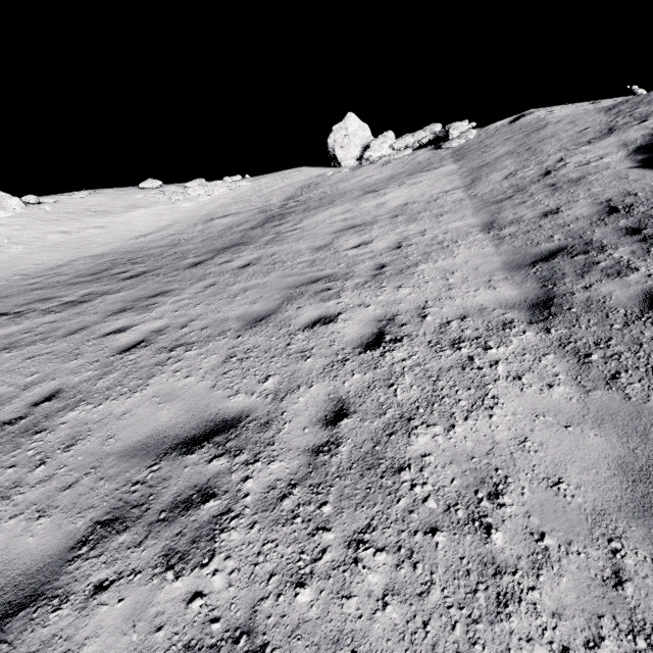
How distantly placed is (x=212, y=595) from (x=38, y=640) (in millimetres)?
1037

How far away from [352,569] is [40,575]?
2.20 meters

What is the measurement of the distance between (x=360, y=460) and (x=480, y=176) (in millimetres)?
11914

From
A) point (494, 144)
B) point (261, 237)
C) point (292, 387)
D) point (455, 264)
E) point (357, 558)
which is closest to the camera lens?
point (357, 558)

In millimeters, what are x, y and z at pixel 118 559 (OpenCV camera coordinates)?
(-1463, 1643, 2301)

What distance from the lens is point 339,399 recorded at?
3410mm

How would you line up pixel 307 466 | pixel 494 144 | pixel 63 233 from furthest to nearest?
pixel 63 233 → pixel 494 144 → pixel 307 466

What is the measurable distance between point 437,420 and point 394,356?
3.56 feet

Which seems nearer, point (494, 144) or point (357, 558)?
point (357, 558)

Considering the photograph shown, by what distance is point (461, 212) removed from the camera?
29.3 feet

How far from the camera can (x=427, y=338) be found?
13.5ft

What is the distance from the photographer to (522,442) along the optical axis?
2.61 meters

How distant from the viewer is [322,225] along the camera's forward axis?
36.9ft

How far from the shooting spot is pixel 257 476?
2750 millimetres

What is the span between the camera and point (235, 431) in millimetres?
3271

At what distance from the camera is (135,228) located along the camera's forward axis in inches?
716

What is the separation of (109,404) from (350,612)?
3.65 meters

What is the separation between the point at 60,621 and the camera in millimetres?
2008

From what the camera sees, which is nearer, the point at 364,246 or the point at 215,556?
the point at 215,556

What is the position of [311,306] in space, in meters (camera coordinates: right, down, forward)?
(-0.25, -0.34, 5.54)

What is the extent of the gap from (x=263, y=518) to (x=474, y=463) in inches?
64.9

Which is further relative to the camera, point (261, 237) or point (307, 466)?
point (261, 237)

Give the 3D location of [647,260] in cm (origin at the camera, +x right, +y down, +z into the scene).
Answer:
(440, -90, 447)
